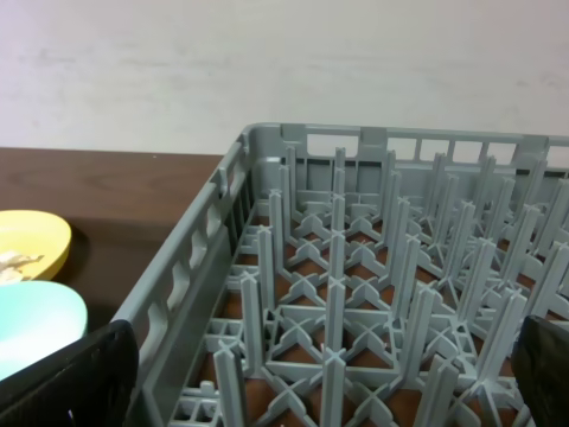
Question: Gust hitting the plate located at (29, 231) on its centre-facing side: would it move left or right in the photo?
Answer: Left

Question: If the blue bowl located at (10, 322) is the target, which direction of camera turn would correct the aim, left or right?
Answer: Left

